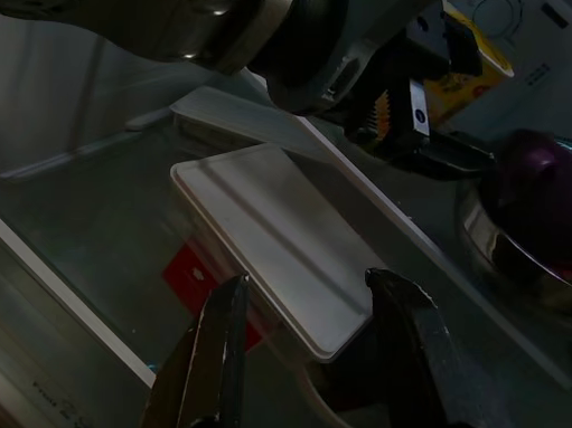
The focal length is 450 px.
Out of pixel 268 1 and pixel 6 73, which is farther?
pixel 6 73

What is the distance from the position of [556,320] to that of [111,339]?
1.100ft

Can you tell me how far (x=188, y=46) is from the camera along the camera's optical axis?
6.52 inches

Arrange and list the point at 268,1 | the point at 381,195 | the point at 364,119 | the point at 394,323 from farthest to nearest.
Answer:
the point at 381,195
the point at 364,119
the point at 268,1
the point at 394,323

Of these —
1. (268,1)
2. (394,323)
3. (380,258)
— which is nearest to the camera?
(394,323)

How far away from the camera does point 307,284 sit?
1.146 feet

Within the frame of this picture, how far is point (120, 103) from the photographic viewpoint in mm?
513

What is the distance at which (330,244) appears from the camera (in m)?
0.391

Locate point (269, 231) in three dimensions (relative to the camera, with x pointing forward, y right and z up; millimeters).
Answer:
(367, -14, -14)

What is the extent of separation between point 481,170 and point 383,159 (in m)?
0.074

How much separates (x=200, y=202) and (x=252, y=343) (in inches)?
4.66

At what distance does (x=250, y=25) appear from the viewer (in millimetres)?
164

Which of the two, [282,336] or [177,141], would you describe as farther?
[177,141]

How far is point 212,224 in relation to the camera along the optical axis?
34.2 centimetres

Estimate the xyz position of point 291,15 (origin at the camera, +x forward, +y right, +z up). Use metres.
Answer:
(0.163, 0.002, 0.072)

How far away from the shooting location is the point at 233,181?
0.387 metres

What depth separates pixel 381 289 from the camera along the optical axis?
0.096 meters

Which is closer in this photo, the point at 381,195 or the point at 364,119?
the point at 364,119

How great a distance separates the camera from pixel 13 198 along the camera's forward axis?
1.422ft

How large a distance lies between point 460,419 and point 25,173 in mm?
479

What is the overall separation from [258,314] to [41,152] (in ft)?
0.946

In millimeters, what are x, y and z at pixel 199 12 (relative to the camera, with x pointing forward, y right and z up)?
(151, -29, 68)

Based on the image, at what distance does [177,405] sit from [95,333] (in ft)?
1.102
